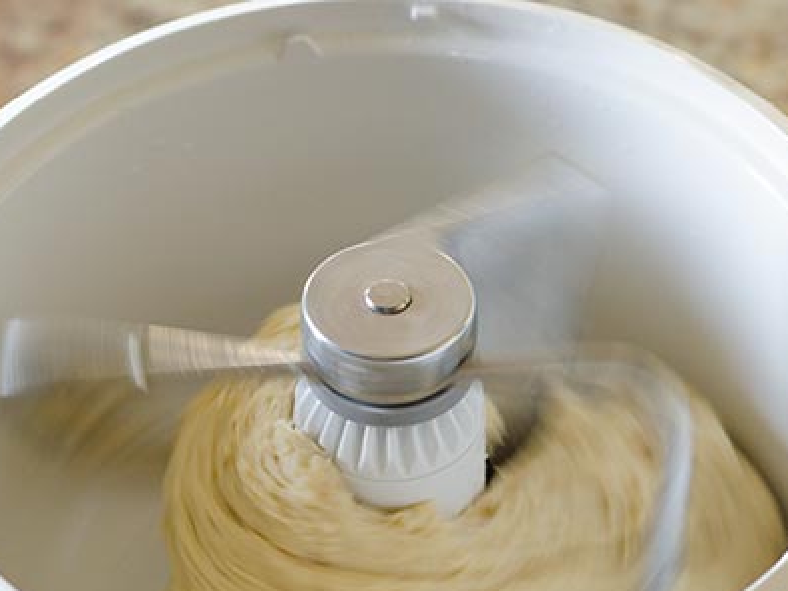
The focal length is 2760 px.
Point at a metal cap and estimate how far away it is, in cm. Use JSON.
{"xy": [389, 321], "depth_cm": 69.1}
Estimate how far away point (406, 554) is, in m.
0.71
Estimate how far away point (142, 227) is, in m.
0.80
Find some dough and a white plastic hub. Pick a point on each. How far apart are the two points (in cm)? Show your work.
Dough: at (434, 572), depth ≈ 70.8 cm
White plastic hub: at (404, 452), depth ≈ 71.3 cm
Gap in the image plane ≈ 3.2 cm
Depth gap = 71.3 - 70.8 = 0.5 cm
Straight-line distance = sqrt(gap in the image plane^2 + depth gap^2) = sqrt(3.2^2 + 0.5^2) = 3.2 cm
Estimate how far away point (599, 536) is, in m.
0.73
